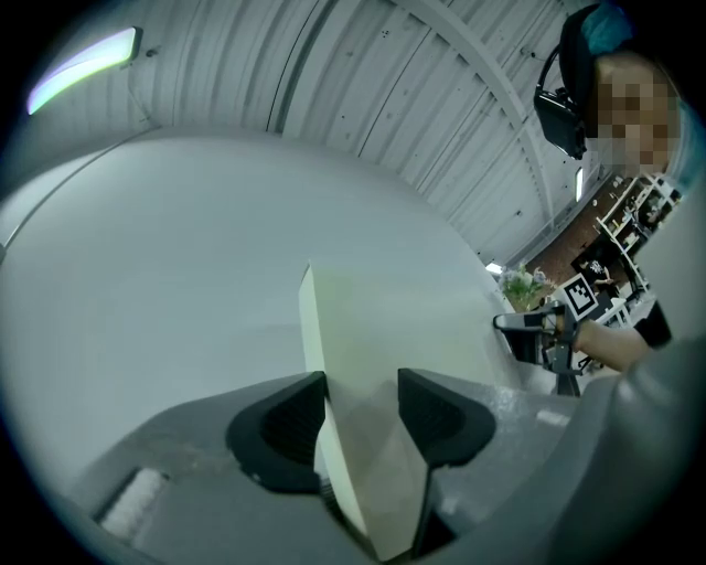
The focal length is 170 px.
**Question:** Of the spot at <259, 332> and the spot at <316, 196>, which has the smaller depth?
**Answer:** spot at <259, 332>

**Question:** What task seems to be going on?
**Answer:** A person seems to be using hand-held grippers to handle a pale, flat panel.

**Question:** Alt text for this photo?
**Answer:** Fisheye view of black gripper jaws around a pale, flat panel, with a person wearing a headset at the right.

**Question:** depth check: the spot at <257, 301> vs the spot at <416, 340>, which is farther
**Answer:** spot at <257, 301>

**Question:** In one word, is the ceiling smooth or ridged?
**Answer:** Ridged

**Question:** camera to the thin cream board @ <385, 331> distance pls
In centimeters, please. Digits only.
**Answer:** 11.5

